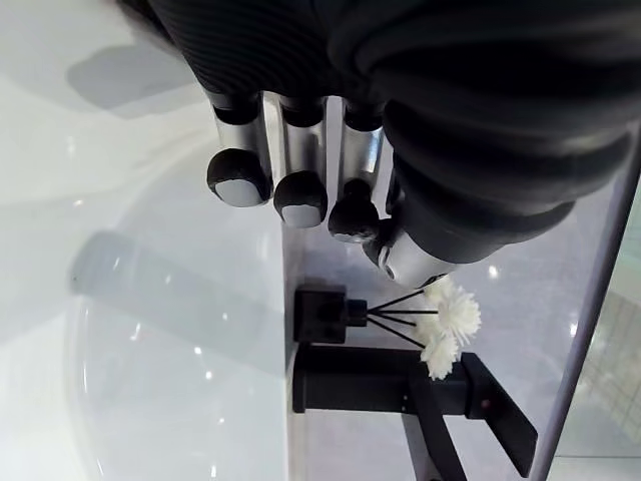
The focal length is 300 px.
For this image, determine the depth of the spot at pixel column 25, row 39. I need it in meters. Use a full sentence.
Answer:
The camera is separated from the spot at pixel column 25, row 39 by 0.117 m.
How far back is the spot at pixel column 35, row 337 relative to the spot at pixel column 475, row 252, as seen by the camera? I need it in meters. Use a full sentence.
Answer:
The distance from the camera to the spot at pixel column 35, row 337 exceeds that to the spot at pixel column 475, row 252 by 0.076 m.
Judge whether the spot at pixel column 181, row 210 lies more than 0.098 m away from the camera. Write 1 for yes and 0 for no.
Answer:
1
